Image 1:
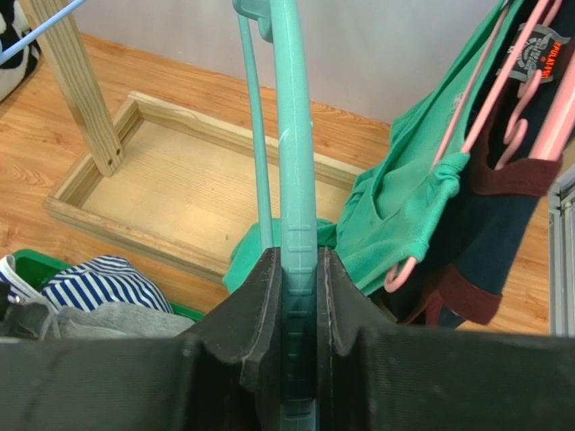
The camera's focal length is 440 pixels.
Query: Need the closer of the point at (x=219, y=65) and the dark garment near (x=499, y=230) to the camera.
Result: dark garment near (x=499, y=230)
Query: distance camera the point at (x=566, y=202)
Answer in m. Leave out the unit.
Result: 0.770
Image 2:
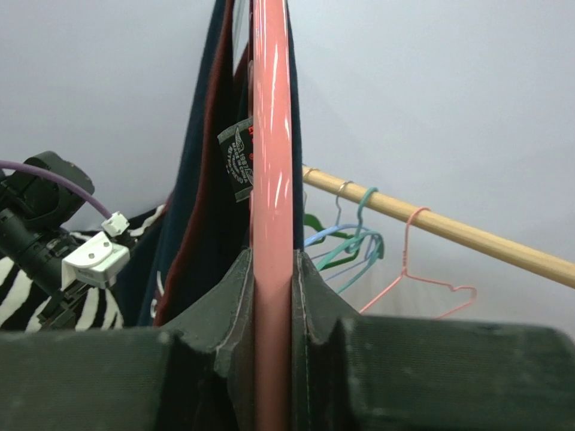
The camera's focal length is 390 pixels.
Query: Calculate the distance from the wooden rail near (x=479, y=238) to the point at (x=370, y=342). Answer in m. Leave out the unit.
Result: 0.524
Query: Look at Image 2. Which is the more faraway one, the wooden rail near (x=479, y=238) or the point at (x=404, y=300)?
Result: point at (x=404, y=300)
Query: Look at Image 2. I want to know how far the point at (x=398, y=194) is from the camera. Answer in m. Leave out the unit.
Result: 0.852
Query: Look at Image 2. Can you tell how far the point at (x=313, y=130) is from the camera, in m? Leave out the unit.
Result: 0.962
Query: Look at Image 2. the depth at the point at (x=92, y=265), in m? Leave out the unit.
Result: 0.364
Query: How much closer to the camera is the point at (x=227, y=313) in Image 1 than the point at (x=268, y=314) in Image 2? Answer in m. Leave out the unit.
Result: 0.025
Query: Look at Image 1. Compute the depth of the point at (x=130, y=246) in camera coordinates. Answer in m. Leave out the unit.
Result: 0.605
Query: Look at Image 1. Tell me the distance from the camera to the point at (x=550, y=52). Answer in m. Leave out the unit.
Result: 0.293
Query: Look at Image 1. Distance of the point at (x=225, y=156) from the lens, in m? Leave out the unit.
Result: 0.716
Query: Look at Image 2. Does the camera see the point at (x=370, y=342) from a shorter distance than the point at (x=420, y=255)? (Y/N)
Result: Y.
